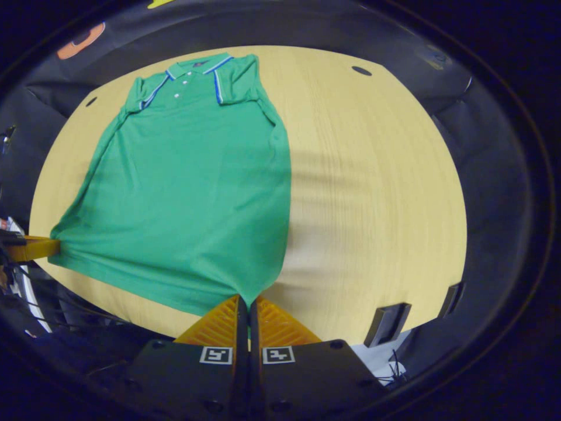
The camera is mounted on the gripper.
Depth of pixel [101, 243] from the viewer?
I'd estimate 170 millimetres.

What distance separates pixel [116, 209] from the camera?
Its depth is about 187 millimetres.

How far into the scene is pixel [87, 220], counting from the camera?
Around 173 millimetres.

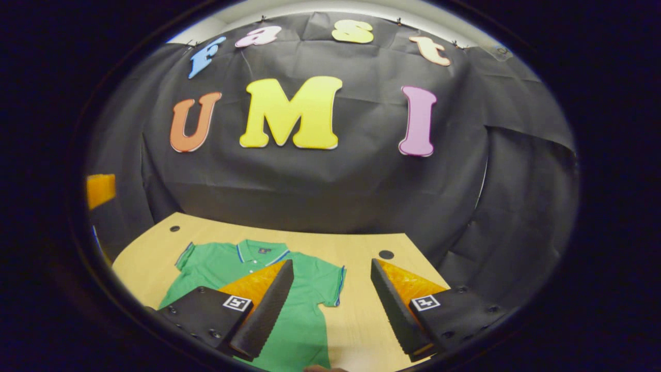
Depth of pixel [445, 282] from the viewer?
I'd estimate 326 millimetres.

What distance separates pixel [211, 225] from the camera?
Its depth is about 558 millimetres.

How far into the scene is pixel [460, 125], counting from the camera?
Around 502 millimetres.

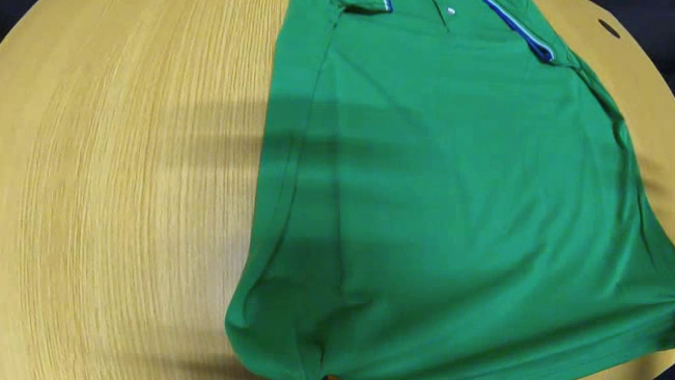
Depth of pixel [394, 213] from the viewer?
I'd estimate 206 millimetres.

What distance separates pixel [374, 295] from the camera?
Its depth is about 183 millimetres.

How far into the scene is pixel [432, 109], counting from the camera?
Around 246 millimetres.

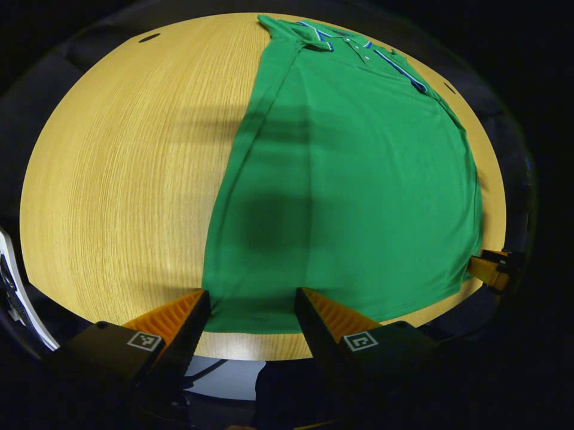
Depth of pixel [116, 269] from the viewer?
I'd estimate 110 millimetres.

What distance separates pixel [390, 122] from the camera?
Its depth is about 172 millimetres.

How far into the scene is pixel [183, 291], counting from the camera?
Around 123 millimetres.

